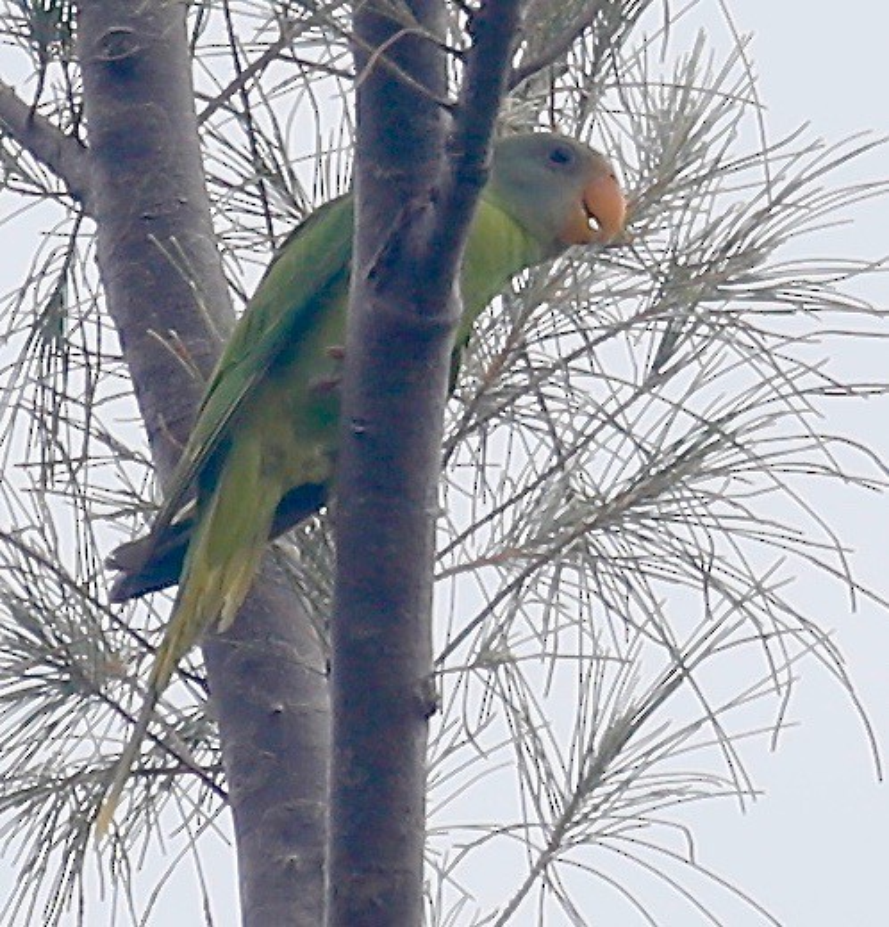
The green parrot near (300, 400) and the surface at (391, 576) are 11.1 inches apart.
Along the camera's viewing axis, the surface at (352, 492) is 36.2 inches out.
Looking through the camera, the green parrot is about 46.8 inches away.
